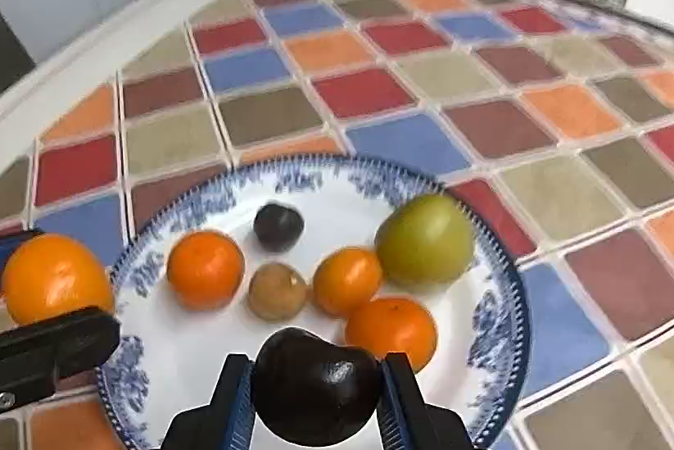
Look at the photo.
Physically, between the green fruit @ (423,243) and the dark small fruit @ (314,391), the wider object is the green fruit.
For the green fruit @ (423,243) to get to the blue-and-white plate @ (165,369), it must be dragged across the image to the left.
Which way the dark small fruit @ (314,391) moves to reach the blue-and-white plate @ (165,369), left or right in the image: left.
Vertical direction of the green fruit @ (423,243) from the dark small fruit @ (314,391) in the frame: up
